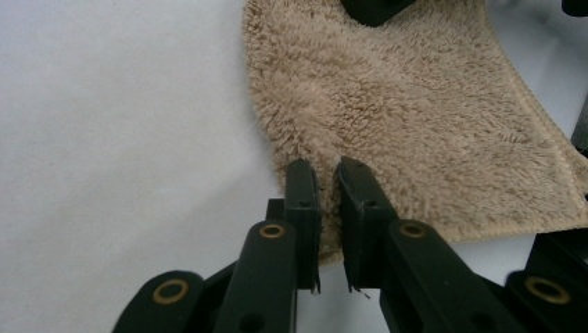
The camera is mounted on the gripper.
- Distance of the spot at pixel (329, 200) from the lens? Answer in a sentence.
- Looking through the camera, the spot at pixel (329, 200) is about 0.095 m away.
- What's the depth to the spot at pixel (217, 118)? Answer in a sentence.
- As far as I can tell, the spot at pixel (217, 118) is 0.121 m from the camera.
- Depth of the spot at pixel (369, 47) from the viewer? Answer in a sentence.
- In camera coordinates, the spot at pixel (369, 47) has a depth of 0.132 m.
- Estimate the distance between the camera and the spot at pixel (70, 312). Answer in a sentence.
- Along the camera's viewing axis, the spot at pixel (70, 312) is 0.087 m out.
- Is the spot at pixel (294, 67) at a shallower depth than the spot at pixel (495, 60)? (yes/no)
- yes
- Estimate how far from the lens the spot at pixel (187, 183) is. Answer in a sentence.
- Measured from the camera, the spot at pixel (187, 183) is 0.108 m away.
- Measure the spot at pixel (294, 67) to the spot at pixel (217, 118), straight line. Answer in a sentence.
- In the real scene, the spot at pixel (294, 67) and the spot at pixel (217, 118) are separated by 0.037 m, point to point.
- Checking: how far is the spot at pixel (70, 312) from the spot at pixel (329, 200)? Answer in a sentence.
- The spot at pixel (329, 200) lies at a distance from the spot at pixel (70, 312) of about 0.083 m.
